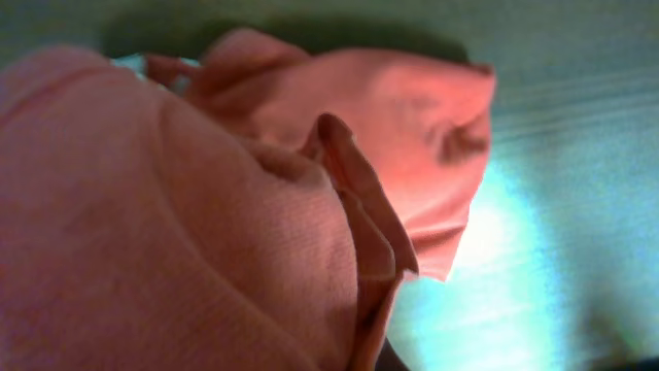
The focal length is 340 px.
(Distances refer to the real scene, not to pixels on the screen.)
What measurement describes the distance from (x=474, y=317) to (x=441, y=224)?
13.7 cm

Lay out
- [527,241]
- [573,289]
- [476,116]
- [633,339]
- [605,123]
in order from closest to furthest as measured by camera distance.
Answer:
[476,116] < [605,123] < [527,241] < [573,289] < [633,339]

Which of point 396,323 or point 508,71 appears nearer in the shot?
point 508,71

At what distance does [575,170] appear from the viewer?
0.854 feet

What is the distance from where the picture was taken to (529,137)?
0.244 m

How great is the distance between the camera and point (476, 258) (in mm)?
281

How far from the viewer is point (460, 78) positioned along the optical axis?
19.5 centimetres

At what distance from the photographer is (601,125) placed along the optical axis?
0.248 m

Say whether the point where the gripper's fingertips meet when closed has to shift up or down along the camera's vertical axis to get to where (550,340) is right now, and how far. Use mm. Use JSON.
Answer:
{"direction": "down", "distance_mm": 125}

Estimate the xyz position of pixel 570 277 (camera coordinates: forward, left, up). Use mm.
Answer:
(308, -223, -85)

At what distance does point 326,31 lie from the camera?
0.197 m

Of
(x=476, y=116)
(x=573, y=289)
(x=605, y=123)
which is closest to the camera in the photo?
(x=476, y=116)

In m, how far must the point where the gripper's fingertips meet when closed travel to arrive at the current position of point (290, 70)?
0.120

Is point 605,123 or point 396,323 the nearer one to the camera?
point 605,123

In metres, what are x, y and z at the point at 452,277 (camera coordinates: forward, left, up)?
(0.287, -0.104, -0.079)

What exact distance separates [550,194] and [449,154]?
0.126 meters

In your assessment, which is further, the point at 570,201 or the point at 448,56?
the point at 570,201

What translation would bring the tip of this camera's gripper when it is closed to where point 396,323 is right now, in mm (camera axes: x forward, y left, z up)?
(203, -60, -89)

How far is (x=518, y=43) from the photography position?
21.5cm

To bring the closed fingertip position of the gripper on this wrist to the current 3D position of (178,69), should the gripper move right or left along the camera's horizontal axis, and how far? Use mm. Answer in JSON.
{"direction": "left", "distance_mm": 80}

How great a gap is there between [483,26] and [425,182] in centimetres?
10.6

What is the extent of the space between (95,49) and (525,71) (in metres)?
0.265

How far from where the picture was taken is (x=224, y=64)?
17.2cm

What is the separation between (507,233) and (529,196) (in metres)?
0.035

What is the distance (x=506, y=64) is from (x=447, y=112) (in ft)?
0.210

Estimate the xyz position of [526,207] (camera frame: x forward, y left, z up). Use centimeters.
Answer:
(26.8, -15.8, -1.7)

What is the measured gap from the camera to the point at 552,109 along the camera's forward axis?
9.34 inches
